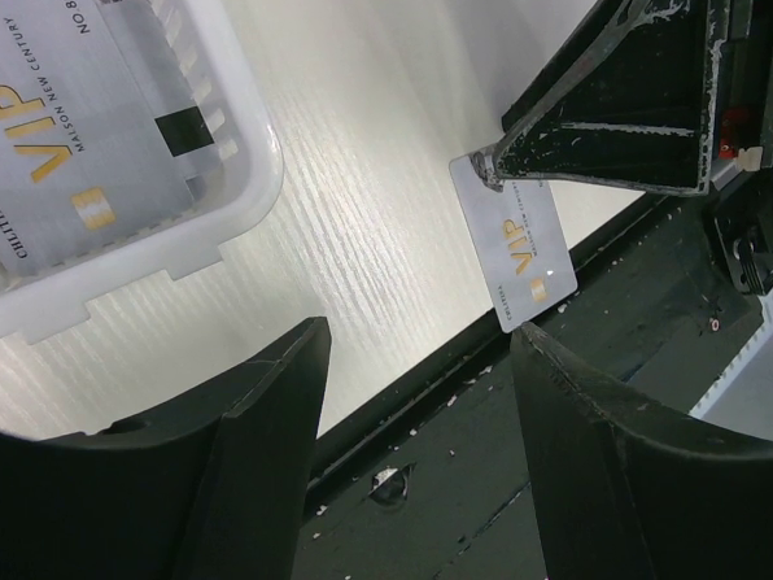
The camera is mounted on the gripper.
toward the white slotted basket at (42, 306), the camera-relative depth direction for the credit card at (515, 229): closer
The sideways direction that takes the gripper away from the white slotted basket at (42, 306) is right.
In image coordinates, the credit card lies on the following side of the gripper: right.
